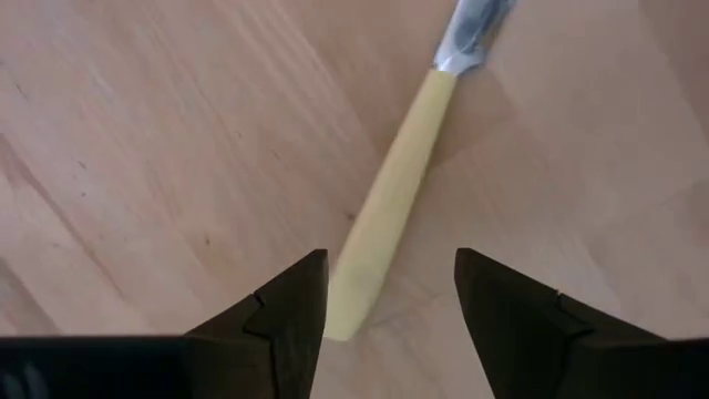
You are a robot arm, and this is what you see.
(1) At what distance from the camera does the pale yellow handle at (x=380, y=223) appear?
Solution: about 13.9 centimeters
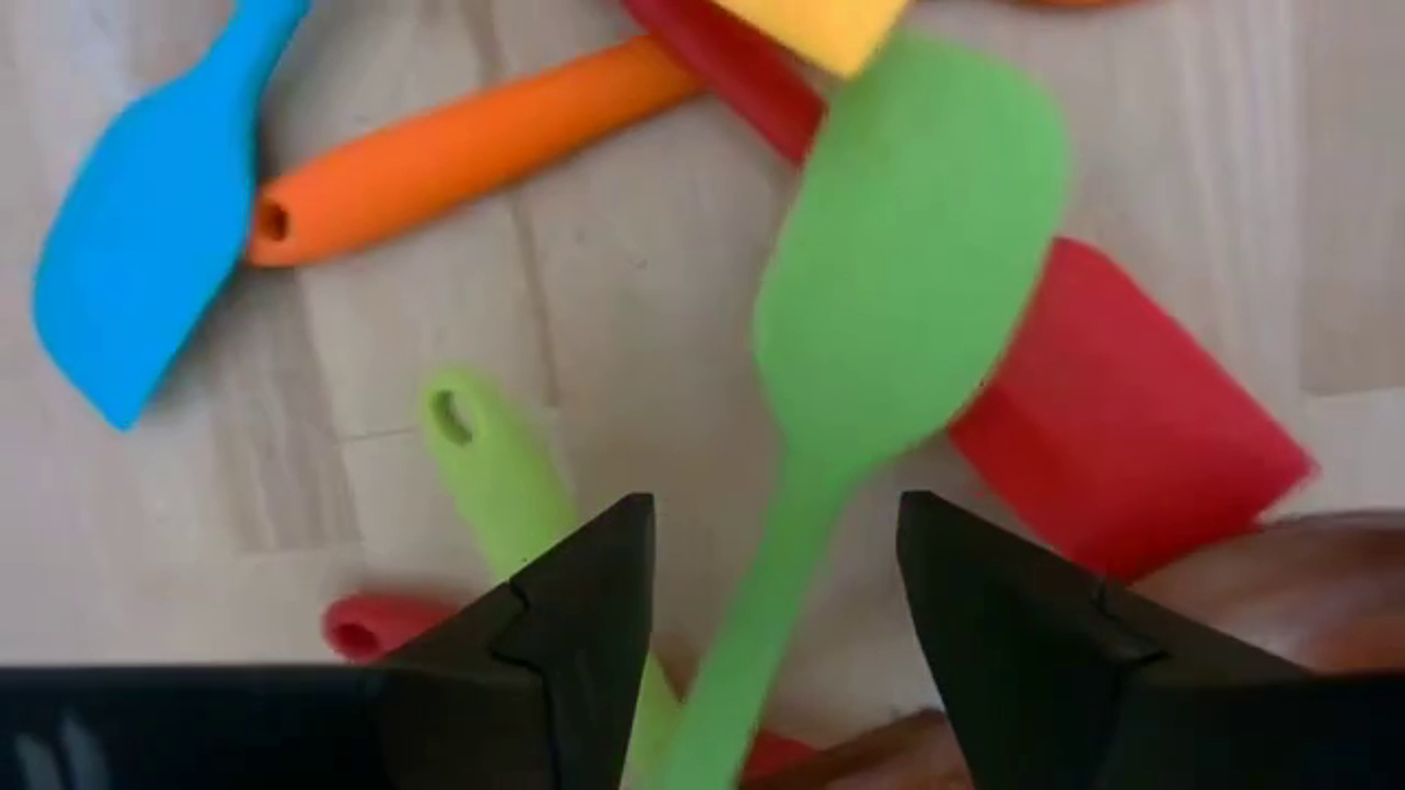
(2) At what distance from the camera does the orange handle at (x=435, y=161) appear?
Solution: about 13.3 centimeters
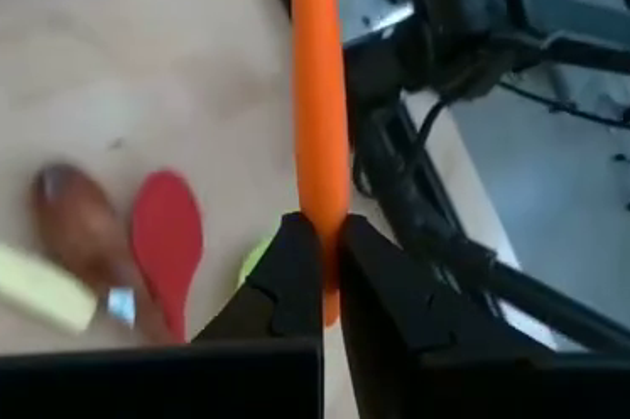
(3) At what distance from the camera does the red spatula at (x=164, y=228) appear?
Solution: about 28.3 centimeters
